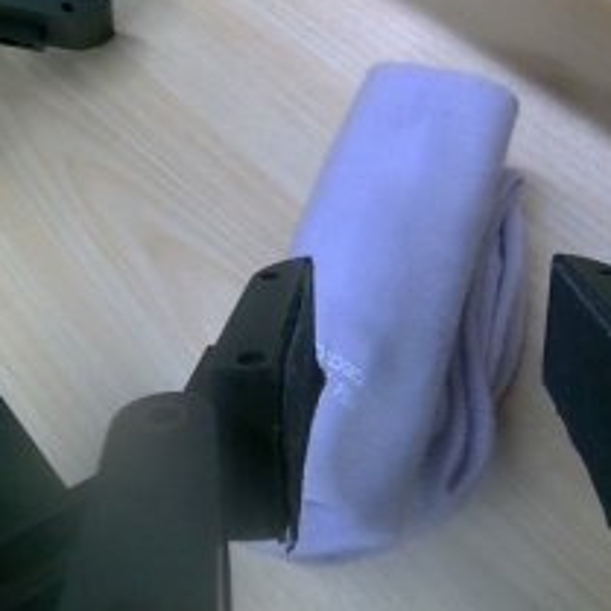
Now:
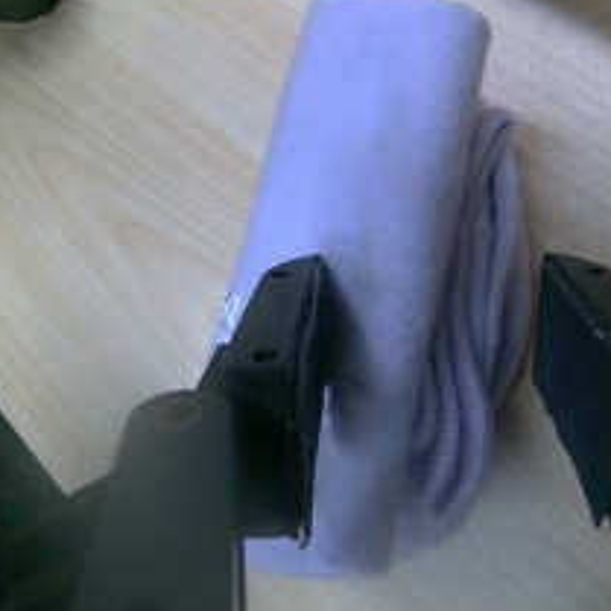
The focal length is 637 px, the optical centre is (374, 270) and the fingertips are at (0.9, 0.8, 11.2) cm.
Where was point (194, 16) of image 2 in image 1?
[243, 64]
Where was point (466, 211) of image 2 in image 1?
[484, 245]
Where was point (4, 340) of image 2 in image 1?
[18, 336]
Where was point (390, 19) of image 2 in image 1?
[444, 87]
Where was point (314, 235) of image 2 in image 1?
[355, 249]
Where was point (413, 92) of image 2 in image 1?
[460, 144]
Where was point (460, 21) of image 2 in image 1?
[500, 96]
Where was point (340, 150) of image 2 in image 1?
[389, 183]
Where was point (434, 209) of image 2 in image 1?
[469, 232]
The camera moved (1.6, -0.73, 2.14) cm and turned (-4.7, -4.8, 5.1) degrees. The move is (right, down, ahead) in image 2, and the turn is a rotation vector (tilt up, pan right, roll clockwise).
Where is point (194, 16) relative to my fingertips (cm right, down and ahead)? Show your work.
Match in image 1: (243, 64)
Lens distortion: small
Without the rotation = (243, 64) rotated by (4.7, 4.8, -5.1) degrees = (274, 19)
Disparity in x = 274 - 194 = 80 px
Pixels from centre = 274 - 374 = -100 px
Depth = (focal length * move right - pixels from centre * move ahead) / disparity = (637 * 1.6 - (-100) * 2.14) / 80 = (1019.2 - (-214)) / 80 = 1233.2 / 80 = 15.4 cm
Right of the camera = (x - centre x) * depth / focal length = (194 - 374) * 15.4 / 637 = -4.4 cm
Down from the camera = (y - centre y) * depth / focal length = (16 - 270) * 15.4 / 637 = -6.1 cm
Offset = (right, down, depth) - fingertips = (-4.4, -6.1, 15.4) - (0.9, 0.8, 11.2) = (-5.3, -6.9, 4.2) cm
Between the fingers? no
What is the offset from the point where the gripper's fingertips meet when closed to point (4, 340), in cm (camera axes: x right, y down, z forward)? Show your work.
Match in image 1: (18, 336)
Lens distortion: small
Without the rotation = (18, 336) rotated by (4.7, 4.8, -5.1) degrees = (92, 309)
Disparity in x = 92 - 4 = 88 px
Pixels from centre = 92 - 374 = -282 px
Depth = (focal length * move right - pixels from centre * move ahead) / disparity = (637 * 1.6 - (-282) * 2.14) / 88 = (1019.2 - (-603.48)) / 88 = 1622.68 / 88 = 18.4 cm
Right of the camera = (x - centre x) * depth / focal length = (4 - 374) * 18.4 / 637 = -10.7 cm
Down from the camera = (y - centre y) * depth / focal length = (340 - 270) * 18.4 / 637 = 2.0 cm
Offset = (right, down, depth) - fingertips = (-10.7, 2.0, 18.4) - (0.9, 0.8, 11.2) = (-11.6, 1.2, 7.2) cm
Between the fingers? no
